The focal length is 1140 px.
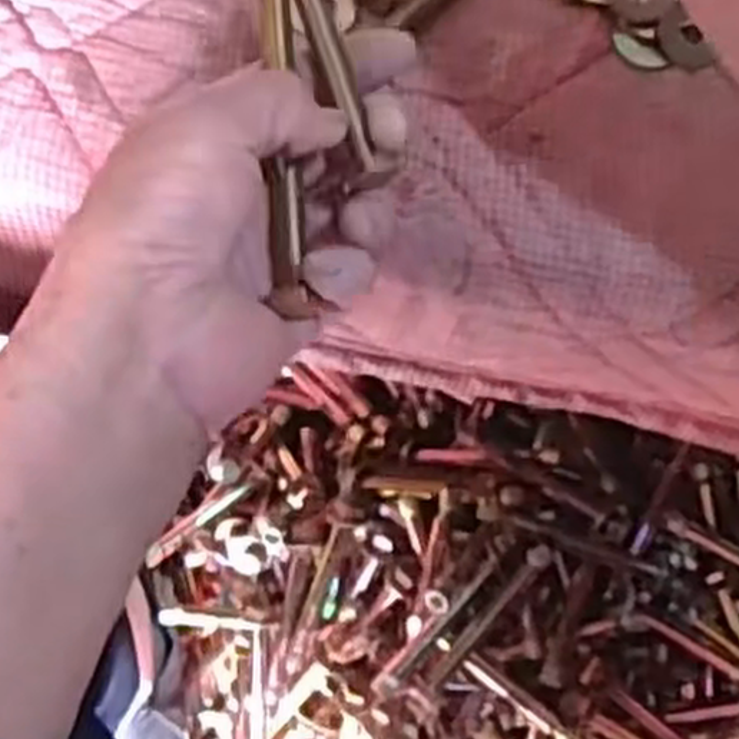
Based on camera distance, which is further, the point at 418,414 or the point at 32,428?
the point at 418,414

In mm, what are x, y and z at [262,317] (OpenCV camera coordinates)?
(-31, -15, 325)

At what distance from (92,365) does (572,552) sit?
0.412m

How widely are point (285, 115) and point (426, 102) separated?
9.7 cm

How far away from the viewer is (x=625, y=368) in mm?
426

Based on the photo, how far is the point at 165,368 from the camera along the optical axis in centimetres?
28.6

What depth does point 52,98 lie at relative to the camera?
0.382 m

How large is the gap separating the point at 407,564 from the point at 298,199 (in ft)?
1.179

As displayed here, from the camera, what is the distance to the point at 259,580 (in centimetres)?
71.5

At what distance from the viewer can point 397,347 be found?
454 millimetres

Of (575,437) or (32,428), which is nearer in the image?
(32,428)

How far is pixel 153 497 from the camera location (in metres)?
0.290

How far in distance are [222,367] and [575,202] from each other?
150mm

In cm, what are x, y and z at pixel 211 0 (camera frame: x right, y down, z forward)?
(-5.6, -12.9, 39.9)

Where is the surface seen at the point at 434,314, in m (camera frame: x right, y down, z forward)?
(0.022, -0.019, 0.409)

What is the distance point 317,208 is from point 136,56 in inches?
3.65

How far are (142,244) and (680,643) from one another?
18.36 inches

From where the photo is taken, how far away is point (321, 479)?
0.730m

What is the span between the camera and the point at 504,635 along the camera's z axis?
64.2cm

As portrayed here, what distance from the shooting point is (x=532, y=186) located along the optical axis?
39.2cm
